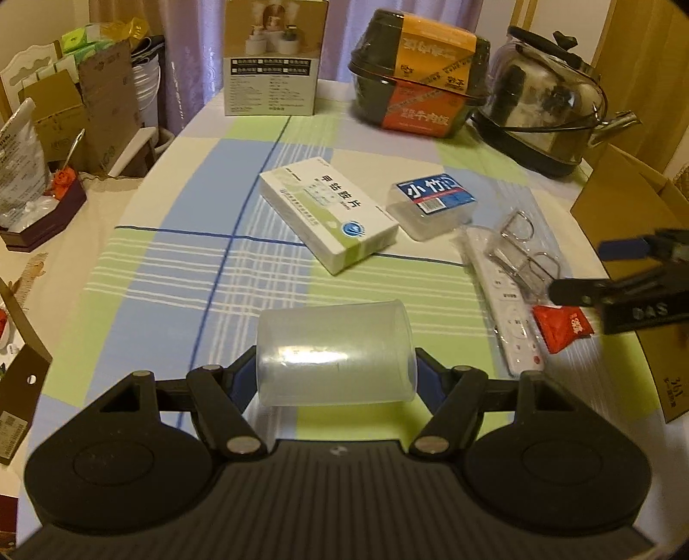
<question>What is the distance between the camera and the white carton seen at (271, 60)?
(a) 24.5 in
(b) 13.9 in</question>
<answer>(b)</answer>
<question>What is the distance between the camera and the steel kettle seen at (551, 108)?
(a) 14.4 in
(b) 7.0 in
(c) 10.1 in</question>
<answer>(a)</answer>
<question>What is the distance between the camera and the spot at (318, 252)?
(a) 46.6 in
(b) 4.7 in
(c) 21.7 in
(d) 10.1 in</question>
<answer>(d)</answer>
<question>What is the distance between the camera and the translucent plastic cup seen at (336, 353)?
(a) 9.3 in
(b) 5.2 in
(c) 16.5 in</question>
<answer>(b)</answer>
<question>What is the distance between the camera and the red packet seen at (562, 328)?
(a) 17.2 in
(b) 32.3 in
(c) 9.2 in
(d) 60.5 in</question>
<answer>(c)</answer>
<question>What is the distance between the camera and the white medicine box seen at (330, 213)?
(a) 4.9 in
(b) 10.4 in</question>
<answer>(b)</answer>
